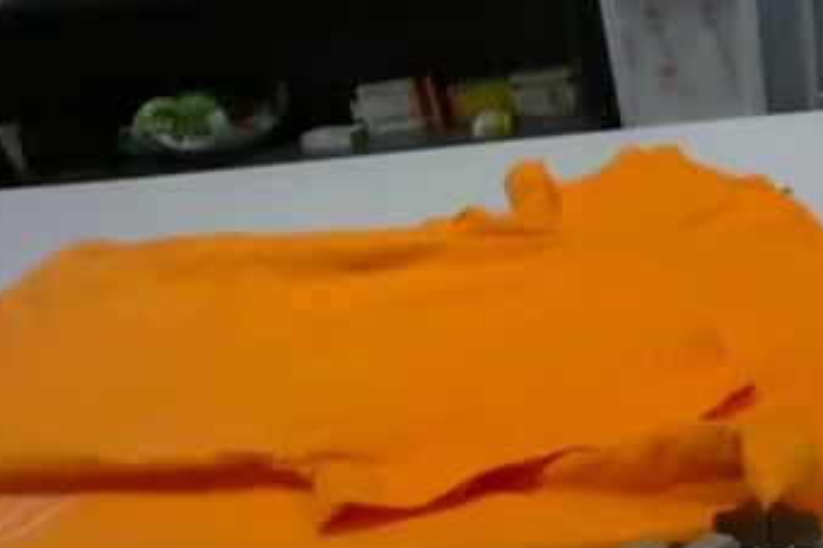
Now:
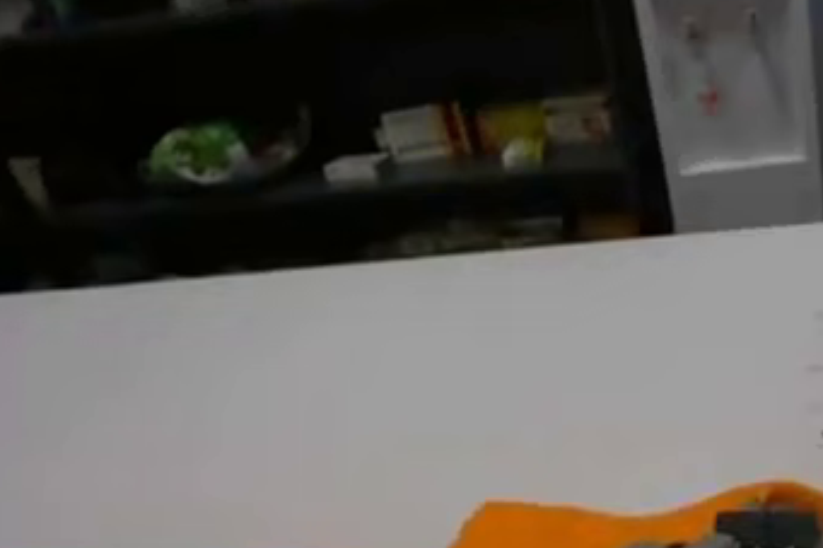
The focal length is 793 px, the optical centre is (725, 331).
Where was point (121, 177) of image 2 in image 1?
[103, 144]
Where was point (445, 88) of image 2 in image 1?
[417, 63]
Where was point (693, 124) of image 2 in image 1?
[651, 95]
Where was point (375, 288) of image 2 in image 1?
[375, 171]
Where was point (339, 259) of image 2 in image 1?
hidden
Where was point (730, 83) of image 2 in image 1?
[684, 57]
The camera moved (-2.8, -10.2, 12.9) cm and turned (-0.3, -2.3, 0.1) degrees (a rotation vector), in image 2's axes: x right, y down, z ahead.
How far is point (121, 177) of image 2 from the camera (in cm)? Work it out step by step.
Same point in image 1: (103, 144)
Lens distortion: too large to triangulate
Depth ≈ 183.6 cm
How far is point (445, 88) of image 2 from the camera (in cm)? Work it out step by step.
Same point in image 1: (417, 63)
Lens distortion: small
Corrected for the turn = (417, 63) rotated by (0.3, 2.3, -0.1) degrees = (452, 63)
Parallax in y = 63 − 88 = -25 px
Pixels from centre = 63 − 331 = -268 px
Depth = (focal length × move down − pixels from centre × move ahead) ÷ parallax = (793 × (-10.2) − (-268) × 12.9) ÷ (-25) = (-8088.6 − (-3457.2)) ÷ (-25) = -4631.4 ÷ (-25) = 185.3 cm
